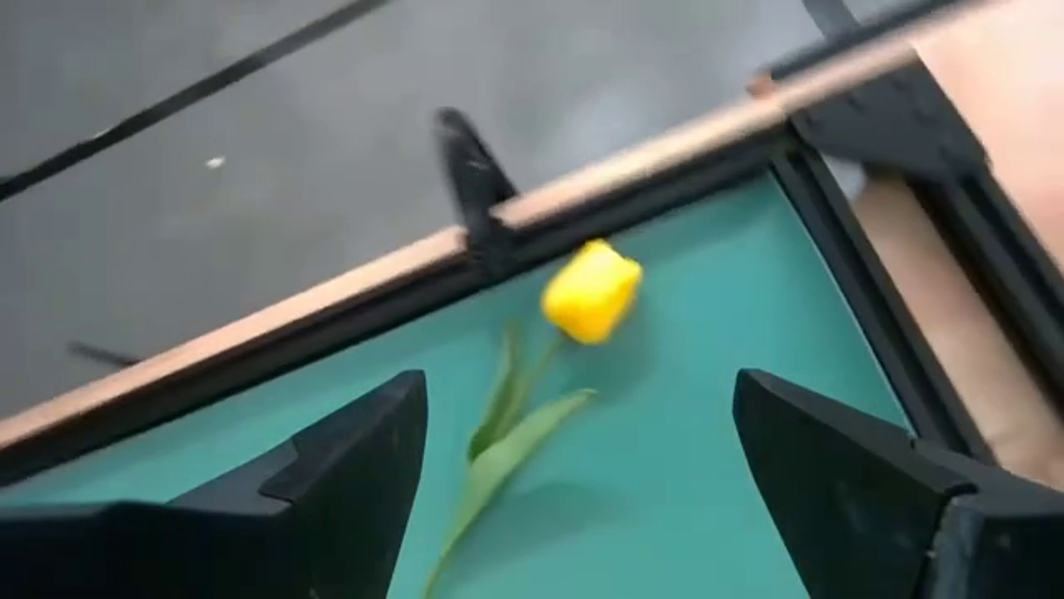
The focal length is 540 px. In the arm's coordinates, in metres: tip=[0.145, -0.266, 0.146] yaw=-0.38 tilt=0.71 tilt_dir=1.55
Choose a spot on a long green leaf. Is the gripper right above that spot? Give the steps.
Long green leaf: at (504, 456)
Going straight down, the gripper lands at: (658, 429)
Error right in the picture ~ -0.066 m
Error up in the picture ~ -0.011 m
Picture right, in the arm's axes = (cos(yaw), sin(yaw)) = (cos(-0.38), sin(-0.38)) = (0.929, -0.371)
Picture up, in the arm's axes = (-sin(yaw), cos(yaw)) = (0.371, 0.929)
Move = error right * picture right + error up * picture up = -0.066 * (0.929, -0.371) + (-0.011) * (0.371, 0.929) = (-0.065, 0.014) m
Goal = tip + move = (0.145, -0.266) + (-0.065, 0.014) = (0.080, -0.252) m
Length of the move = sqrt((-0.065)**2 + 0.014**2) = 0.066 m
Lined up (within 0.02 m)? 0.066 >= 0.02, so no
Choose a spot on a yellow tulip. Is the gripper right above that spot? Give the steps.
Yellow tulip: at (589, 293)
Going straight down, the gripper lands at: (658, 429)
Error right in the picture ~ -0.024 m
Error up in the picture ~ 0.058 m
Picture right, in the arm's axes = (cos(yaw), sin(yaw)) = (cos(-0.38), sin(-0.38)) = (0.929, -0.371)
Picture up, in the arm's axes = (-sin(yaw), cos(yaw)) = (0.371, 0.929)
Move = error right * picture right + error up * picture up = -0.024 * (0.929, -0.371) + 0.058 * (0.371, 0.929) = (-0.001, 0.063) m
Goal = tip + move = (0.145, -0.266) + (-0.001, 0.063) = (0.144, -0.203) m
Length of the move = sqrt((-0.001)**2 + 0.063**2) = 0.063 m
Lined up (within 0.02 m)? 0.063 >= 0.02, so no
